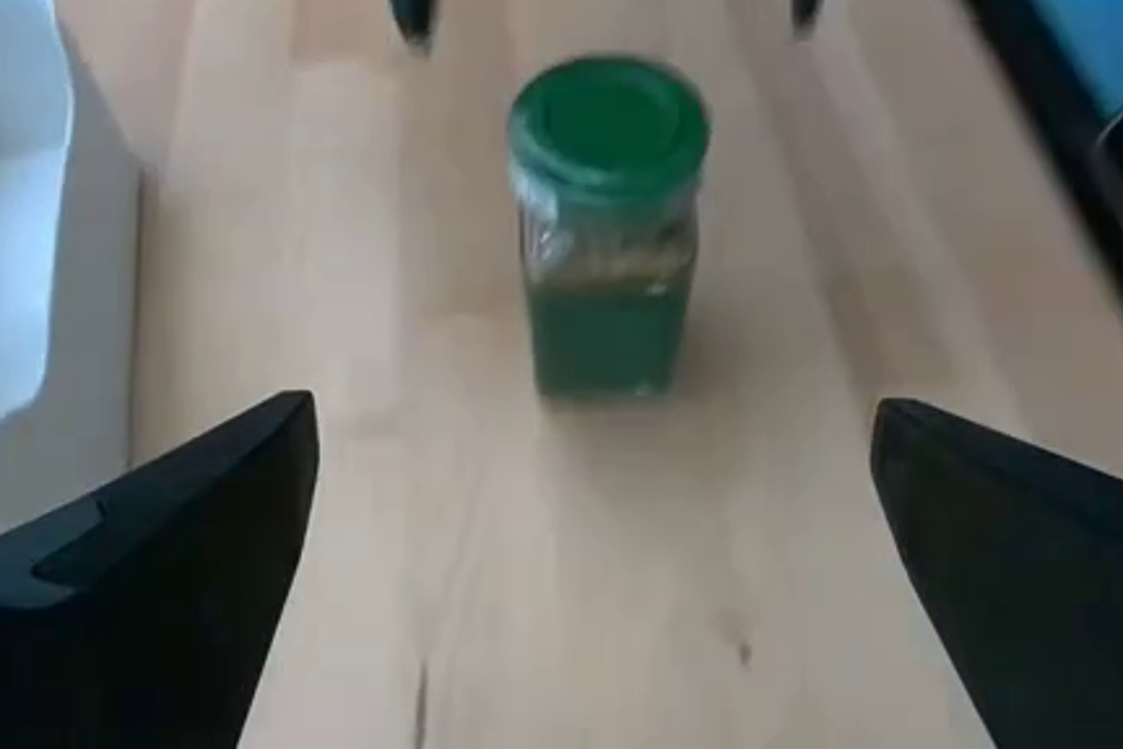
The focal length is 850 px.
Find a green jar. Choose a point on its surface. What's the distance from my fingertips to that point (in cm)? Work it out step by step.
Where the fingertips would meet: pixel (577, 437), depth ≈ 11.0 cm
Green jar: pixel (609, 128), depth ≈ 18.3 cm
Forward = object depth - fingertip depth = 18.3 - 11.0 = 7.3 cm
Right of the fingertips ≈ 1.4 cm
Down from the fingertips ≈ -5.4 cm
Distance = sqrt(forward^2 + right^2 + down^2) = sqrt(7.3^2 + 1.4^2 + (-5.4)^2) = 9.2 cm
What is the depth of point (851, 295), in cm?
28.0
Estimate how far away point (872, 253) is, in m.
0.287
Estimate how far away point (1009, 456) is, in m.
0.085
